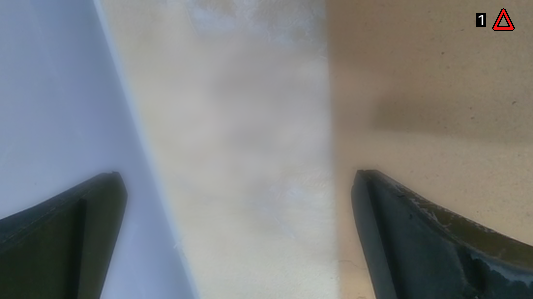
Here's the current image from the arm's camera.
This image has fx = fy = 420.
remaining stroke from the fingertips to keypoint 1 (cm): 3.2
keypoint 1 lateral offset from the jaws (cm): right by 8.8
